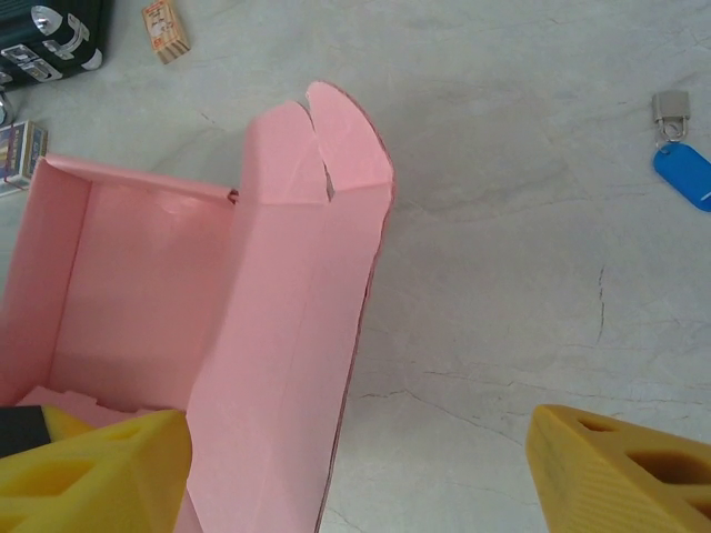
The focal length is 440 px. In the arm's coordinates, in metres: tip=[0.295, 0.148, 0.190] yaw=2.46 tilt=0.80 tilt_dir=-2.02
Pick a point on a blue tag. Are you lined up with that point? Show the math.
Blue tag: at (687, 177)
Going straight down, the gripper lands at: (428, 418)
Error right in the picture ~ 0.159 m
Error up in the picture ~ 0.131 m
Picture right, in the arm's axes = (cos(yaw), sin(yaw)) = (cos(2.46), sin(2.46)) = (-0.777, 0.630)
Picture up, in the arm's axes = (-sin(yaw), cos(yaw)) = (-0.630, -0.777)
Move = error right * picture right + error up * picture up = 0.159 * (-0.777, 0.630) + 0.131 * (-0.630, -0.777) = (-0.206, -0.002) m
Target = tip + move = (0.295, 0.148) + (-0.206, -0.002) = (0.089, 0.146) m
Distance to move = sqrt((-0.206)**2 + (-0.002)**2) = 0.206 m
Lined up (within 0.02 m)? 0.206 >= 0.02, so no
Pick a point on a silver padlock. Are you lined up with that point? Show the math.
Silver padlock: at (670, 112)
Going straight down, the gripper lands at: (428, 418)
Error right in the picture ~ 0.161 m
Error up in the picture ~ 0.177 m
Picture right, in the arm's axes = (cos(yaw), sin(yaw)) = (cos(2.46), sin(2.46)) = (-0.777, 0.630)
Picture up, in the arm's axes = (-sin(yaw), cos(yaw)) = (-0.630, -0.777)
Move = error right * picture right + error up * picture up = 0.161 * (-0.777, 0.630) + 0.177 * (-0.630, -0.777) = (-0.237, -0.036) m
Target = tip + move = (0.295, 0.148) + (-0.237, -0.036) = (0.058, 0.112) m
Distance to move = sqrt((-0.237)**2 + (-0.036)**2) = 0.240 m
Lined up (within 0.02 m)? 0.240 >= 0.02, so no
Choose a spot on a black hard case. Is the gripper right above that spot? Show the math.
Black hard case: at (46, 32)
Going straight down, the gripper lands at: (428, 418)
Error right in the picture ~ -0.292 m
Error up in the picture ~ 0.309 m
Picture right, in the arm's axes = (cos(yaw), sin(yaw)) = (cos(2.46), sin(2.46)) = (-0.777, 0.630)
Picture up, in the arm's axes = (-sin(yaw), cos(yaw)) = (-0.630, -0.777)
Move = error right * picture right + error up * picture up = -0.292 * (-0.777, 0.630) + 0.309 * (-0.630, -0.777) = (0.032, -0.424) m
Target = tip + move = (0.295, 0.148) + (0.032, -0.424) = (0.327, -0.276) m
Distance to move = sqrt(0.032**2 + (-0.424)**2) = 0.425 m
Lined up (within 0.02 m)? 0.425 >= 0.02, so no
